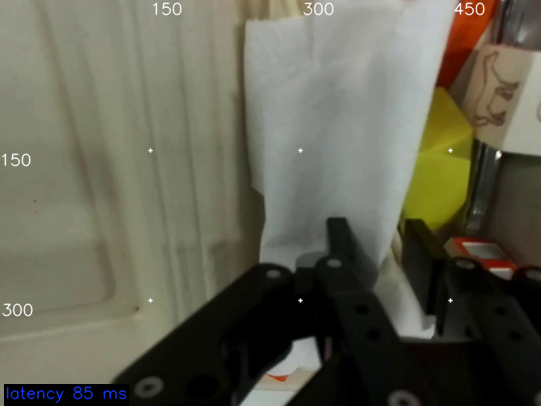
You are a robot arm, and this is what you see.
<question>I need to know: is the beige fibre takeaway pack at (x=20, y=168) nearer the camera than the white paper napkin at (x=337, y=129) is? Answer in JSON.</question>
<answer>{"result": false}</answer>
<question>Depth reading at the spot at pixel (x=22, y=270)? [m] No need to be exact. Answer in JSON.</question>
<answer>{"result_m": 0.20}</answer>
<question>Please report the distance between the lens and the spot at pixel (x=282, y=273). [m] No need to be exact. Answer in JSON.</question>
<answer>{"result_m": 0.12}</answer>
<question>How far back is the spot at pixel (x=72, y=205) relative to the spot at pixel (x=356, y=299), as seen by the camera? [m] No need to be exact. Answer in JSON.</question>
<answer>{"result_m": 0.09}</answer>
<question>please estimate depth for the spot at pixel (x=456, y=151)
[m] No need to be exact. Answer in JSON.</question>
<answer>{"result_m": 0.13}</answer>
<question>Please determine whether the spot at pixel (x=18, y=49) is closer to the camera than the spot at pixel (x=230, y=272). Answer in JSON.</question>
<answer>{"result": true}</answer>
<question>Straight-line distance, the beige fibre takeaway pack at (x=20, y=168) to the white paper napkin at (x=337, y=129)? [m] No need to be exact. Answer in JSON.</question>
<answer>{"result_m": 0.13}</answer>
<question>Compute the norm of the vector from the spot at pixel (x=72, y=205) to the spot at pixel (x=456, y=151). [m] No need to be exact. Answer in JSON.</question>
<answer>{"result_m": 0.16}</answer>
